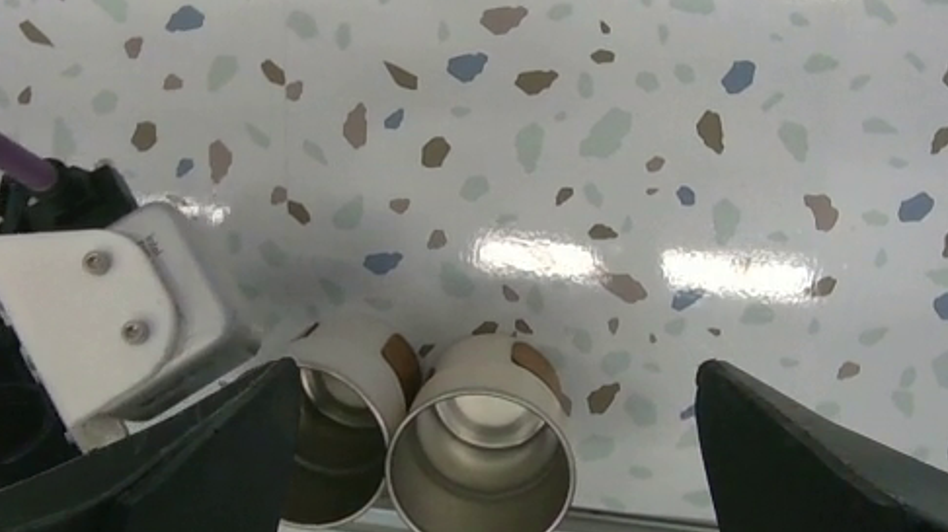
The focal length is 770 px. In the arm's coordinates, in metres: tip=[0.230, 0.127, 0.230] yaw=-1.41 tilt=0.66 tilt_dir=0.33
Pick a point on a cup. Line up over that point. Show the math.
Cup: at (480, 460)
Spot straight below the gripper: (561, 221)
Offset right in the image: about -0.036 m
Offset up in the image: about -0.116 m
Image right, in the arm's axes = (cos(yaw), sin(yaw)) = (cos(-1.41), sin(-1.41)) = (0.160, -0.987)
Image up, in the arm's axes = (-sin(yaw), cos(yaw)) = (0.987, 0.160)
Move = offset right * image right + offset up * image up = -0.036 * (0.160, -0.987) + (-0.116) * (0.987, 0.160) = (-0.120, 0.017) m
New position = tip + move = (0.230, 0.127) + (-0.120, 0.017) = (0.110, 0.144) m
Distance to move = sqrt((-0.120)^2 + 0.017^2) = 0.121 m
Lined up before moving (within 0.02 m)? 0.121 >= 0.02, so no
